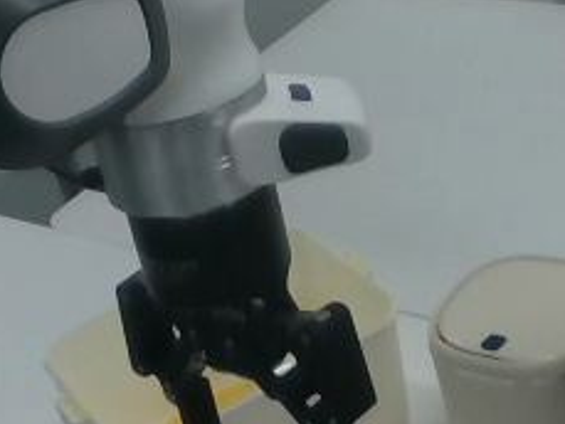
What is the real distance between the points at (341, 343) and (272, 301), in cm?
3.9
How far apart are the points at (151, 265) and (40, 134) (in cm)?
13.4
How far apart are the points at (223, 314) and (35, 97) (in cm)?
19.0
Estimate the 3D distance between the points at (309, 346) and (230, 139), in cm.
10.9
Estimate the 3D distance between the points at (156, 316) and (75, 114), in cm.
21.1
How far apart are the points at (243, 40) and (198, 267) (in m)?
0.109
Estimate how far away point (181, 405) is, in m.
0.813
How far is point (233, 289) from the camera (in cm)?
71.7
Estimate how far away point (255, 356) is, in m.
0.743
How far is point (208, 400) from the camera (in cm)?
82.7
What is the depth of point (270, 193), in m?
0.721
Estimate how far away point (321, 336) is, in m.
0.714
